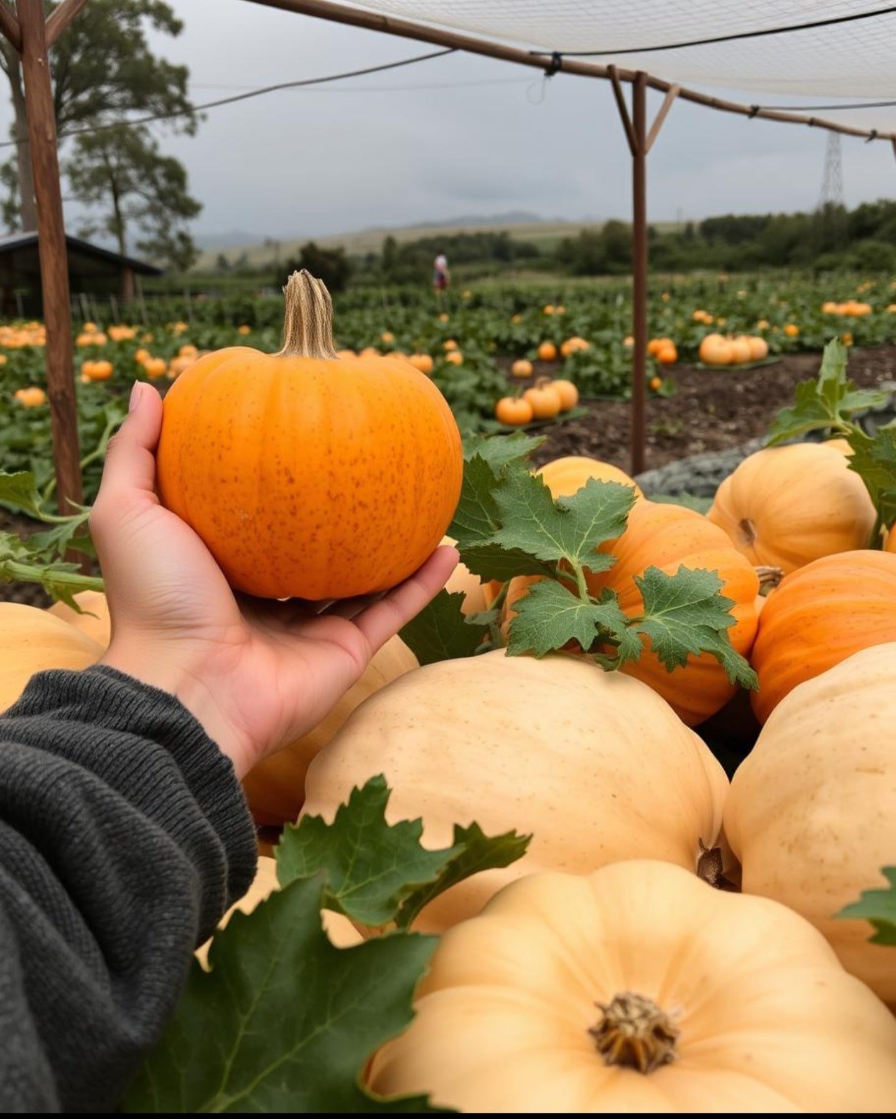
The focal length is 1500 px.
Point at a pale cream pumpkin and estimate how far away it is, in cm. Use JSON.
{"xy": [527, 767], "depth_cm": 109.4}
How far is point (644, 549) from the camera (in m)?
1.364
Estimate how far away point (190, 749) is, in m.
1.023
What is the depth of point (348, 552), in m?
1.149
